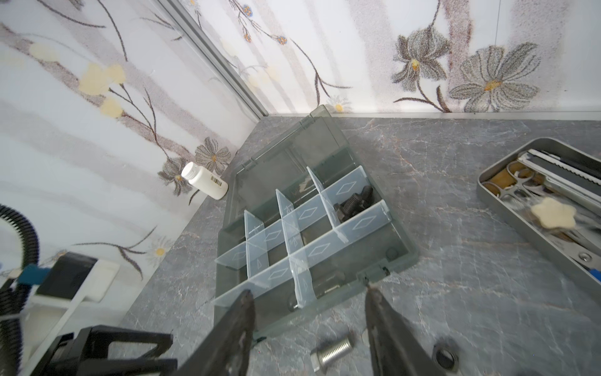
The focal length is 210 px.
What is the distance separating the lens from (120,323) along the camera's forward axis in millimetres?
514

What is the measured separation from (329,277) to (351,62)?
35.9cm

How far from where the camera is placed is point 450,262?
0.245 meters

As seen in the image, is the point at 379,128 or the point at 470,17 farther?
the point at 379,128

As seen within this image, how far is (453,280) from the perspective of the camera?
0.236m

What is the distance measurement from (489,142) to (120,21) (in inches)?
28.76

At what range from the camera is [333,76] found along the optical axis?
0.454 meters

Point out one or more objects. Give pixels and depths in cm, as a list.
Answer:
- metal tin (487, 181): 25.9 cm
- silver screw (332, 353): 24.6 cm

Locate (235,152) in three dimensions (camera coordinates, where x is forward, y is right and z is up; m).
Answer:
(0.703, -0.240, 0.089)

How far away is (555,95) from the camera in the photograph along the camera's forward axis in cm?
27.8

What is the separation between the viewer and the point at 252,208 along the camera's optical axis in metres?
0.403

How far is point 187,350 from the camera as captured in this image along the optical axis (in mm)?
371

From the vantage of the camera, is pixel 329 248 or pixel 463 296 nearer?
pixel 463 296

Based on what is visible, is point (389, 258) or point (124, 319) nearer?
point (389, 258)

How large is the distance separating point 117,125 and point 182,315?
422 mm

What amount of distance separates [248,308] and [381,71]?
0.414 meters

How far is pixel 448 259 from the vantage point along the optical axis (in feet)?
0.814

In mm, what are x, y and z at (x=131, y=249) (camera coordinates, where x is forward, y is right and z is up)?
(548, -459, -167)
